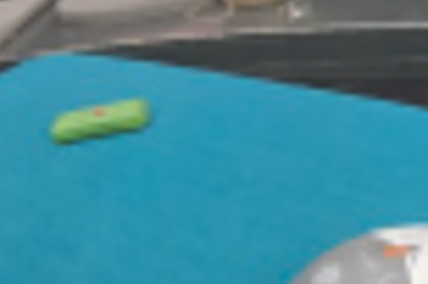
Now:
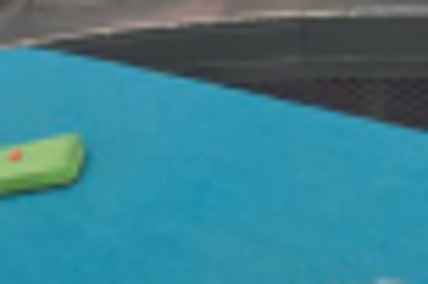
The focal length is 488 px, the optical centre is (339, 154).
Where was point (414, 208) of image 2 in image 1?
[365, 133]
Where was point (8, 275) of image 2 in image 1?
[105, 176]
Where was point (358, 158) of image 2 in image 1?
[331, 110]
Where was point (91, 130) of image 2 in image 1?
[151, 99]
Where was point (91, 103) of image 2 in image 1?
[141, 86]
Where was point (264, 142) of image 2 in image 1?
[270, 103]
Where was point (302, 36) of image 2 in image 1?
[290, 46]
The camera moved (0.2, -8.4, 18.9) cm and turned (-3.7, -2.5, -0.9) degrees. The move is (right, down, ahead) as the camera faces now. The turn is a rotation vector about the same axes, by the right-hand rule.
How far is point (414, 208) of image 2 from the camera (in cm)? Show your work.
Match in image 1: (365, 133)
Lens distortion: small
Corrected for the turn = (365, 133) rotated by (3.7, 2.5, 0.9) degrees = (387, 102)
Parallax in y = 102 - 208 = -106 px
Pixels from centre = 102 - 154 = -52 px
Depth = (focal length * move down - pixels from centre * move ahead) / parallax = (488 * (-8.4) - (-52) * 18.9) / (-106) = (-4099.2 - (-982.8)) / (-106) = -3116.4 / (-106) = 29.4 cm
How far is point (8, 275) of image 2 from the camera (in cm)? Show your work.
Match in image 1: (105, 176)
Lens distortion: too large to triangulate
Depth by eye ~ 23.9 cm
